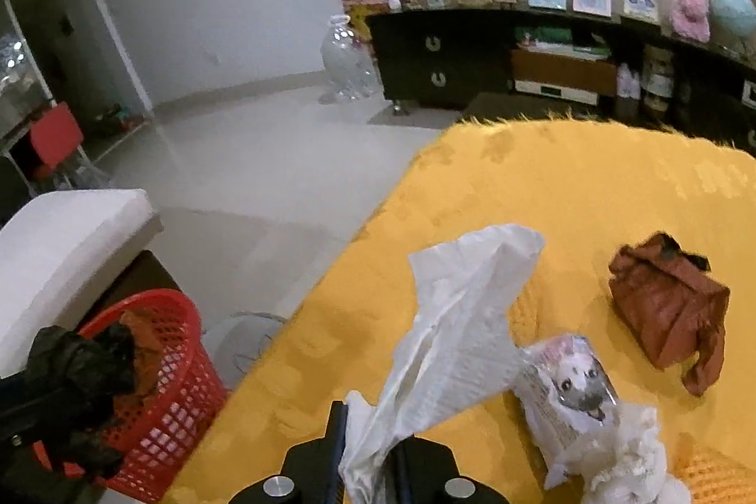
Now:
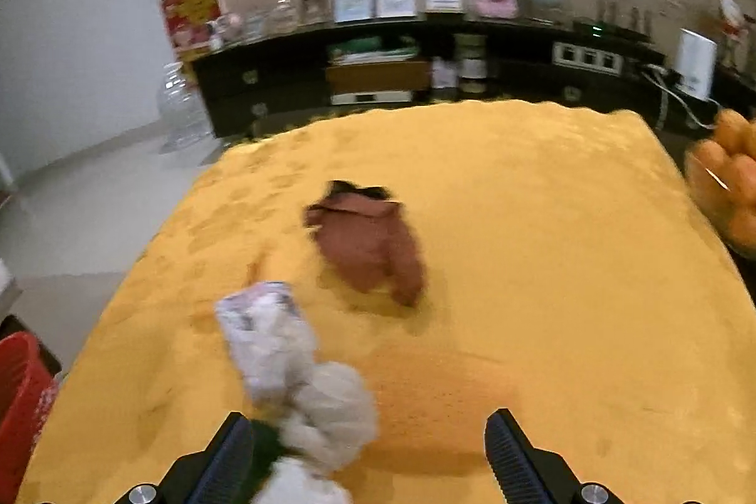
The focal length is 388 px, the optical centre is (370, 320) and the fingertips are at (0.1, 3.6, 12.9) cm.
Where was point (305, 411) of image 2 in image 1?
out of view
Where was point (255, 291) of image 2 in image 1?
[559, 344]
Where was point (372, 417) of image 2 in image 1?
out of view
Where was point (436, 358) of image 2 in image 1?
[726, 470]
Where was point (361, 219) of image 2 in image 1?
[684, 289]
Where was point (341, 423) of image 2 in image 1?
out of view
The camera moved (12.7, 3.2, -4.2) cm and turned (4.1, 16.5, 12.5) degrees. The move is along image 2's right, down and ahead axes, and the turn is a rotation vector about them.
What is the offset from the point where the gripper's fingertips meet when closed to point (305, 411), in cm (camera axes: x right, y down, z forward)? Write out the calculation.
In image 1: out of view, so can't triangulate
Depth ≈ 17.7 cm
Right of the camera ≈ -3.1 cm
Down from the camera ≈ 4.3 cm
From the fingertips = (right, down, depth) − fingertips = (-3.1, 4.3, 17.7) − (0.1, 3.6, 12.9) = (-3.2, 0.7, 4.8) cm
Is that point where the fingertips would close? no
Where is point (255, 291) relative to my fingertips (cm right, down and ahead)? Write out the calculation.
In image 1: (559, 344)
Lens distortion: too large to triangulate
Depth ≈ 25.8 cm
Right of the camera ≈ -7.9 cm
Down from the camera ≈ -2.0 cm
From the fingertips = (right, down, depth) − fingertips = (-7.9, -2.0, 25.8) − (0.1, 3.6, 12.9) = (-8.0, -5.6, 12.9) cm
Is that point where the fingertips would close? no
